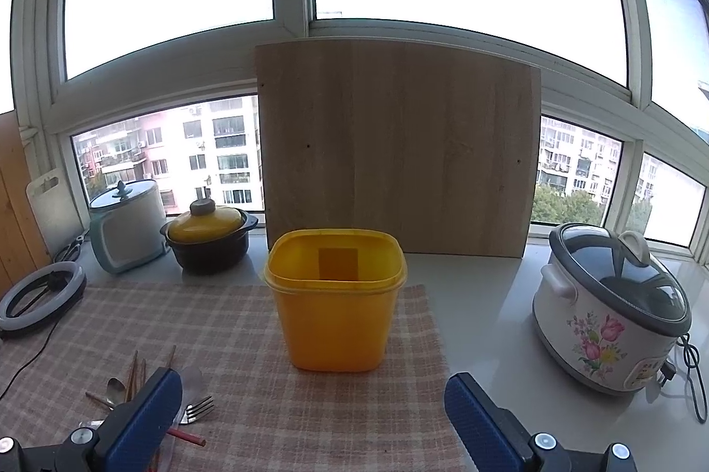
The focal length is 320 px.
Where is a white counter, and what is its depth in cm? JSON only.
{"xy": [483, 311], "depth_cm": 45.7}
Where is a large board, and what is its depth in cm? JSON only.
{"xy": [395, 145], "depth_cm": 52.5}
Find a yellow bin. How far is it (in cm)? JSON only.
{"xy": [334, 298], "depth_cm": 30.0}
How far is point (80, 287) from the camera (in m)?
0.536
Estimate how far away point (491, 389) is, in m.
0.333
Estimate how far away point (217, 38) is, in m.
0.479
